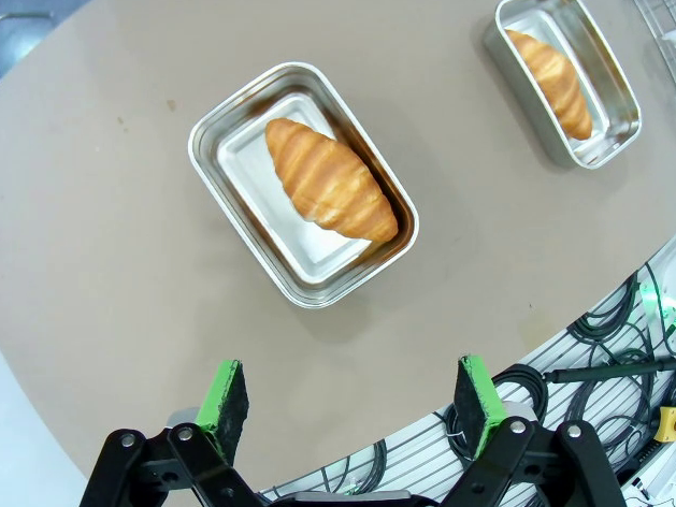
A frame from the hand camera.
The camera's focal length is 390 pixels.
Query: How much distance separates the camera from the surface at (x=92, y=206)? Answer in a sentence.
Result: In camera coordinates, the surface at (x=92, y=206) has a depth of 13.6 inches.
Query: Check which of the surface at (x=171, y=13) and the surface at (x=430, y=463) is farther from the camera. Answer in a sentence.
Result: Comparing the surface at (x=430, y=463) and the surface at (x=171, y=13), the more distant object is the surface at (x=430, y=463).
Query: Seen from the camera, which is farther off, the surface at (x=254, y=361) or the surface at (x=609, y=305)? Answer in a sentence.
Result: From the camera's viewpoint, the farther of the surface at (x=254, y=361) and the surface at (x=609, y=305) is the surface at (x=609, y=305).
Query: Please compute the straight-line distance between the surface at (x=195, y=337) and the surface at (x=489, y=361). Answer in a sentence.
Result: Measured point to point, the surface at (x=195, y=337) and the surface at (x=489, y=361) are 12.2 inches apart.
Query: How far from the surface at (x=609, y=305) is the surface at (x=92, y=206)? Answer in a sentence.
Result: The segment joining the surface at (x=92, y=206) and the surface at (x=609, y=305) has a length of 29.3 inches.
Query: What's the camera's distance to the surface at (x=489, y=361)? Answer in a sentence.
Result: The camera is separated from the surface at (x=489, y=361) by 15.3 inches.
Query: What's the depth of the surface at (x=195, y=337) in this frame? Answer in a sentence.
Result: In camera coordinates, the surface at (x=195, y=337) has a depth of 14.5 inches.
